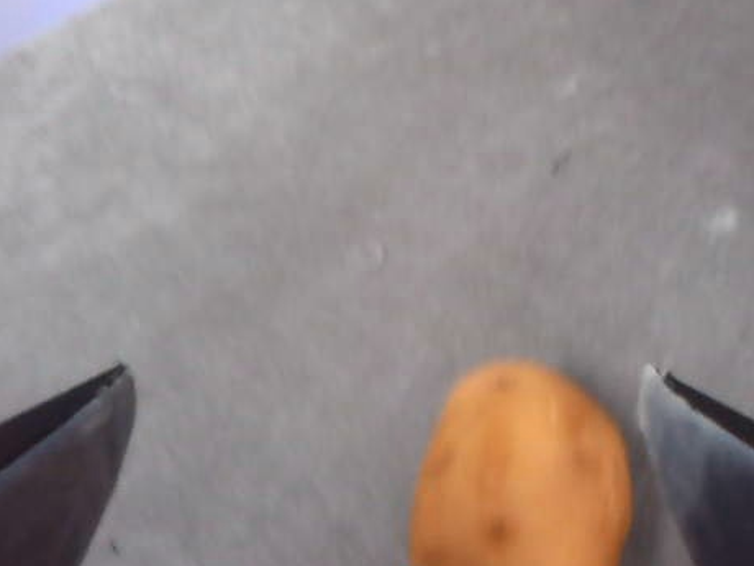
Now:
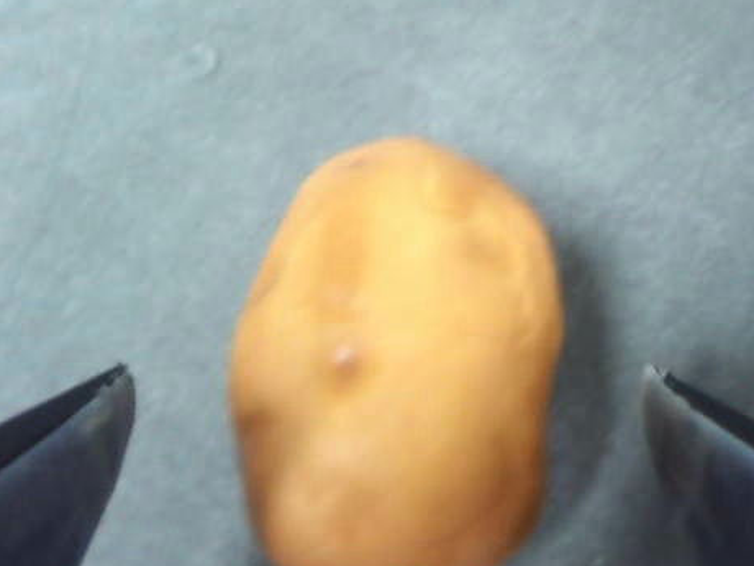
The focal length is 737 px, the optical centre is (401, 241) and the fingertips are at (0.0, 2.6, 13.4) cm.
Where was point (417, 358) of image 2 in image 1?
[542, 531]
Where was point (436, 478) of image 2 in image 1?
out of view
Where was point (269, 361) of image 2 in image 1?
[447, 518]
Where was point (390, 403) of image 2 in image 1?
[524, 557]
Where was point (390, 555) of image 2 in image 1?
out of view
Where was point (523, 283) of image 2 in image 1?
[610, 486]
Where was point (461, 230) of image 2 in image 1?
[572, 449]
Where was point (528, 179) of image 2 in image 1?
[610, 386]
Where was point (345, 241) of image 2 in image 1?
[497, 446]
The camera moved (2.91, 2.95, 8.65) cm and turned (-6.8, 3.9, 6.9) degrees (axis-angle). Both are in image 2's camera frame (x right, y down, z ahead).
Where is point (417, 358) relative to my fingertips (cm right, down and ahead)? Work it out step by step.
In image 1: (542, 531)
Lens distortion: small
Without the rotation = (542, 531) rotated by (6.8, -3.9, -6.9) degrees = (513, 417)
Disparity in x = 513 - 417 = 96 px
Pixels from centre = 513 - 401 = 112 px
Depth = (focal length * move right - pixels from centre * move ahead) / disparity = (737 * 2.91 - 112 * 8.65) / 96 = (2144.67 - 968.8) / 96 = 1175.87 / 96 = 12.2 cm
Right of the camera = (x - centre x) * depth / focal length = (417 - 401) * 12.2 / 737 = 0.3 cm
Down from the camera = (y - centre y) * depth / focal length = (358 - 241) * 12.2 / 737 = 1.9 cm
From the fingertips = (right, down, depth) - fingertips = (0.3, 1.9, 12.2) - (0.0, 2.6, 13.4) = (0.3, -0.7, -1.2) cm
Between the fingers? maybe
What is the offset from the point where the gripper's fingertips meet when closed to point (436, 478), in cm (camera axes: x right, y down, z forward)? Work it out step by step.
In image 1: out of view, so can't triangulate
Estimated depth ≈ 11.8 cm
Right of the camera = (x - centre x) * depth / focal length = (436 - 401) * 11.8 / 737 = 0.6 cm
Down from the camera = (y - centre y) * depth / focal length = (478 - 241) * 11.8 / 737 = 3.8 cm
From the fingertips = (right, down, depth) - fingertips = (0.6, 3.8, 11.8) - (0.0, 2.6, 13.4) = (0.6, 1.2, -1.6) cm
Between the fingers? yes
